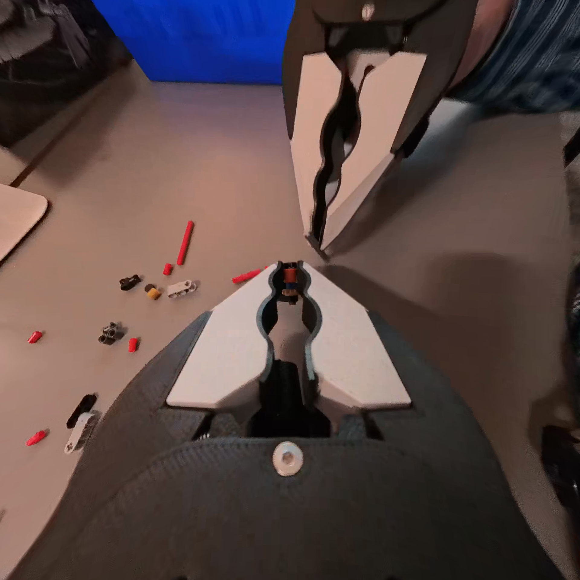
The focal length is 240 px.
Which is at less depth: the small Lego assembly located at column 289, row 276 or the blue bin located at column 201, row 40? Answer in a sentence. Between the blue bin located at column 201, row 40 and the small Lego assembly located at column 289, row 276, the nearer to the camera turns out to be the small Lego assembly.
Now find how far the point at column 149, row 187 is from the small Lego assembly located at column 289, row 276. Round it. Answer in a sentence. The real-world distance between the small Lego assembly located at column 289, row 276 and the point at column 149, row 187 is approximately 9 inches.
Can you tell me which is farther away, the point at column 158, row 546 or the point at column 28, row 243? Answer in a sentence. Seen from the camera, of the point at column 158, row 546 and the point at column 28, row 243 the further one is the point at column 28, row 243.
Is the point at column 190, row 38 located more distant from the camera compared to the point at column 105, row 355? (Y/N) Y.
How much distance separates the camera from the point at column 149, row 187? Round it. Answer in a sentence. The distance between the camera and the point at column 149, row 187 comes out to 11 inches.
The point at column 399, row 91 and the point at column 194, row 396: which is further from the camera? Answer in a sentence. In terms of distance to the camera, between the point at column 399, row 91 and the point at column 194, row 396 the larger belongs to the point at column 399, row 91.
